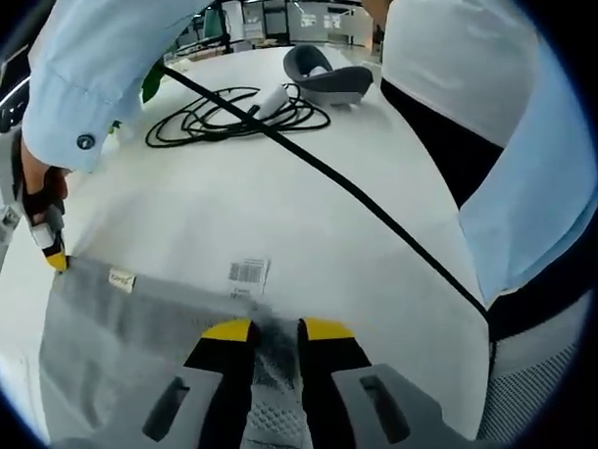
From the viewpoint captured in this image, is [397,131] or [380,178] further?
[397,131]

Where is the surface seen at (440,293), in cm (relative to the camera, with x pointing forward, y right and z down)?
(13.2, 11.4, 5.4)

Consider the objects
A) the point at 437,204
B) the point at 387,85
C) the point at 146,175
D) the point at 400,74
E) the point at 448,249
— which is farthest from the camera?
the point at 387,85

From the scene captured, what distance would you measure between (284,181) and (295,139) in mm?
78

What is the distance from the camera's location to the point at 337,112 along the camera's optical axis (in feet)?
0.963

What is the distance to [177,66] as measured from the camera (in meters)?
0.659

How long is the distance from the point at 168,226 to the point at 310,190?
14.1cm

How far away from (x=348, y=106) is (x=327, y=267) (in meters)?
0.289

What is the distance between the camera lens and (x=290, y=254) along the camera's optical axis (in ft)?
0.509

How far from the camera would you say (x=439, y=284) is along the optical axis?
0.446ft

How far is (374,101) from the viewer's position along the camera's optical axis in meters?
0.332

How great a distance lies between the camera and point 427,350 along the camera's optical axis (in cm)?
10.7

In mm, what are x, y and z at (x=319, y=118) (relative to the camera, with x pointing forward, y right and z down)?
(279, 31, -157)

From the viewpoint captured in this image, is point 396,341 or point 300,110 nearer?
point 396,341

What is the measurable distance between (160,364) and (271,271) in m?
0.114

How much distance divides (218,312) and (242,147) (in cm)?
19.2

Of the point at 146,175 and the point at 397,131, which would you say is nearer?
the point at 146,175

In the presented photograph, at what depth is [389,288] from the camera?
0.450 ft

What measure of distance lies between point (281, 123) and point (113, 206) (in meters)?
0.258

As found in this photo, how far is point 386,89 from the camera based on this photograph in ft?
1.060

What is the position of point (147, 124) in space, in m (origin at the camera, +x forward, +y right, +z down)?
(0.332, -0.333, -0.226)

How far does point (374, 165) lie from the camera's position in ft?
0.710

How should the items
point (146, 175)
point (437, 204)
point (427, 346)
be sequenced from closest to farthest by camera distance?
point (427, 346) < point (437, 204) < point (146, 175)
